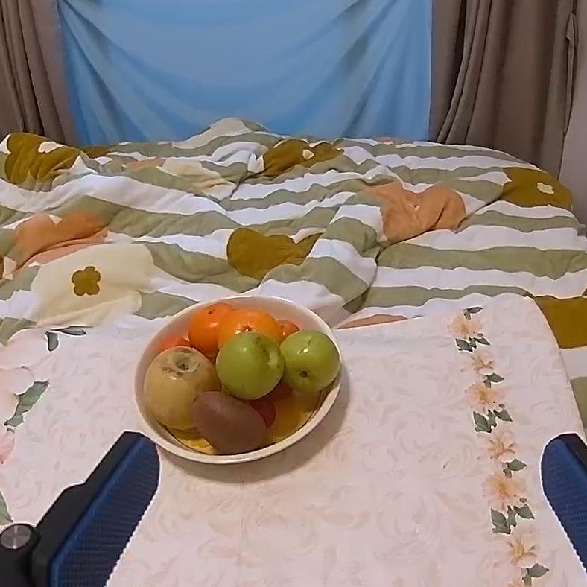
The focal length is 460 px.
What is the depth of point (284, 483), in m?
0.358
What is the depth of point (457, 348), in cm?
47.0
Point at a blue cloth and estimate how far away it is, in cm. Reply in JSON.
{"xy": [246, 47], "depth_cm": 134.6}
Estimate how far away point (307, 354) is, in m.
0.373
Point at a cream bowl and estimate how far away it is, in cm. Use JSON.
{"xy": [325, 408], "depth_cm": 37.4}
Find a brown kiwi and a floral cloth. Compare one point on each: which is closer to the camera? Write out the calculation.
Brown kiwi: at (231, 421), depth ≈ 33.8 cm
Floral cloth: at (347, 582), depth ≈ 29.5 cm
Comparison: 29.5 < 33.8
Answer: floral cloth
